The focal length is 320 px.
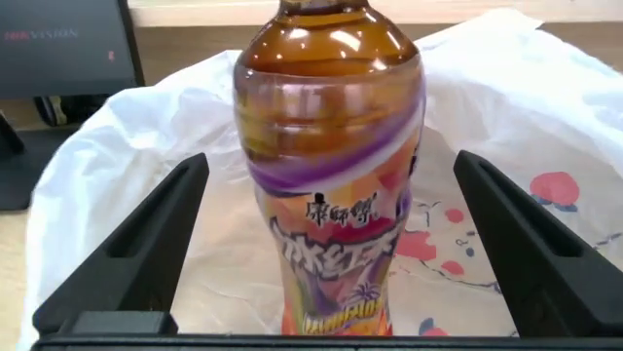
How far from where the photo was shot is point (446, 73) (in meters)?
0.160

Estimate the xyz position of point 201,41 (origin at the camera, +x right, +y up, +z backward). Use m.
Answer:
(-0.117, 0.143, -0.345)

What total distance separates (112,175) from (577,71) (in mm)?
231

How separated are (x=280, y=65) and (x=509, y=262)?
82 mm

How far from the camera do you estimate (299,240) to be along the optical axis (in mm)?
105

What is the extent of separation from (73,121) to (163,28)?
0.303 meters

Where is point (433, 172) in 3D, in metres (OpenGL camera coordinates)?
(0.112, 0.001, -0.288)

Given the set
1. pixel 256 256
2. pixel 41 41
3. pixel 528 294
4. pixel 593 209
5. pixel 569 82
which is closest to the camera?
pixel 528 294

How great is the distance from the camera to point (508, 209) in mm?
89

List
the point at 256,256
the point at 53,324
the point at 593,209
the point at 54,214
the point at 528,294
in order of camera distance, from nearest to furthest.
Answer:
the point at 53,324
the point at 528,294
the point at 54,214
the point at 593,209
the point at 256,256

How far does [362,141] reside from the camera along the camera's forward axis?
0.082 metres

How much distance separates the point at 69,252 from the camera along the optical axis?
12.0cm

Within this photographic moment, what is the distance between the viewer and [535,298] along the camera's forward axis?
0.252 ft

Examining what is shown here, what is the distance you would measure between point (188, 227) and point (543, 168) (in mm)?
205

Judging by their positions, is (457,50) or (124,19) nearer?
(457,50)

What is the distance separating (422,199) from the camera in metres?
0.300

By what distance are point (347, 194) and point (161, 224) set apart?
5.1cm

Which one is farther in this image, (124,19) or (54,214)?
(124,19)

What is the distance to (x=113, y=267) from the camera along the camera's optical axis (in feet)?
0.234

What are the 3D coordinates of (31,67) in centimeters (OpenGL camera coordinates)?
(-28.1, 10.6, -32.1)

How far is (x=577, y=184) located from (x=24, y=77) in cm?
48.3

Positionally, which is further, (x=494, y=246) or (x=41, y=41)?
(x=41, y=41)

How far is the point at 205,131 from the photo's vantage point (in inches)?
7.36
